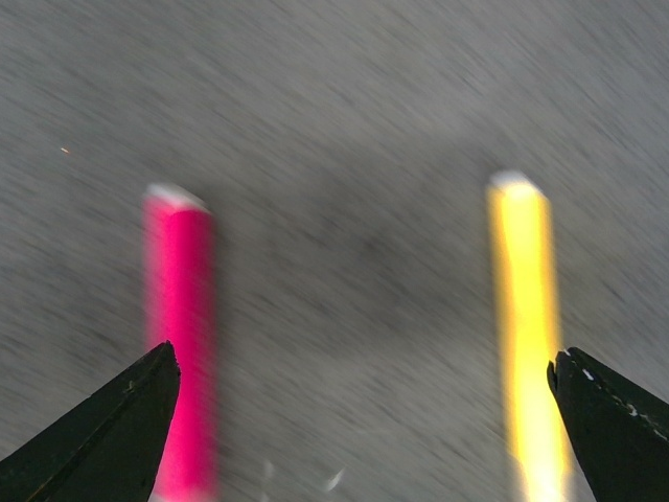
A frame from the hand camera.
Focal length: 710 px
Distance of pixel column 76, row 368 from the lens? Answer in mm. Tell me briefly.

Looks like 239 mm.

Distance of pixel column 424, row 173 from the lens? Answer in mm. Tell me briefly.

Looks like 259 mm.

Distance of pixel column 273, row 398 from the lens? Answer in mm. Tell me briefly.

Looks like 239 mm.

